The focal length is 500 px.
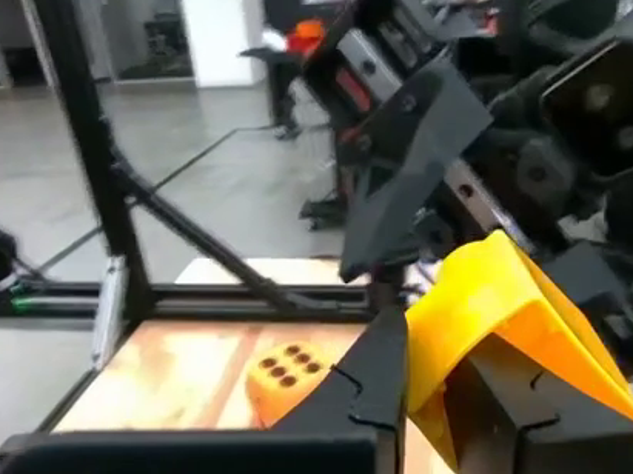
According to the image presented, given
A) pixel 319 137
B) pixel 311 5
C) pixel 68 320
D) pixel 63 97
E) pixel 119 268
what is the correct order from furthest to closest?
pixel 319 137, pixel 311 5, pixel 68 320, pixel 119 268, pixel 63 97

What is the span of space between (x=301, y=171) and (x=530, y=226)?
3.68 metres

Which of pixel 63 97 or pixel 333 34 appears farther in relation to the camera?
pixel 63 97

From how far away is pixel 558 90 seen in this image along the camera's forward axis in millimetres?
169

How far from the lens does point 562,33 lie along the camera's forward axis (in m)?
0.20

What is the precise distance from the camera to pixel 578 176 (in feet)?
0.59

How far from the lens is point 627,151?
168mm

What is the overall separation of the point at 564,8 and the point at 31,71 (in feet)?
21.68

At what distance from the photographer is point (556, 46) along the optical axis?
0.20 m

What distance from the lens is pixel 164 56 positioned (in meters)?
5.39

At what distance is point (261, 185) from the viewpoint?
3.64 m

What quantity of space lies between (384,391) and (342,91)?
16.2cm

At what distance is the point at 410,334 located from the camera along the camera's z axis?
0.09m

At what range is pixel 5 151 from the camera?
4719mm

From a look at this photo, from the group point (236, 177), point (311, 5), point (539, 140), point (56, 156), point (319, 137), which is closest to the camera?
point (539, 140)

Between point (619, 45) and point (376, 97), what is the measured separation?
0.09 metres

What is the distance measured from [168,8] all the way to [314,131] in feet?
10.45

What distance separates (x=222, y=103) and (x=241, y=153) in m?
1.25

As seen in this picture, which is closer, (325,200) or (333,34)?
(333,34)

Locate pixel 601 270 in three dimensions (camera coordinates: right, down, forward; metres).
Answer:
(0.103, 0.012, 0.169)

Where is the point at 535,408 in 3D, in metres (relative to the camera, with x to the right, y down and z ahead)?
(0.027, 0.022, 0.059)

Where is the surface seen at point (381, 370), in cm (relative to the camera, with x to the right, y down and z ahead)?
(1.0, 2.0, 7.3)
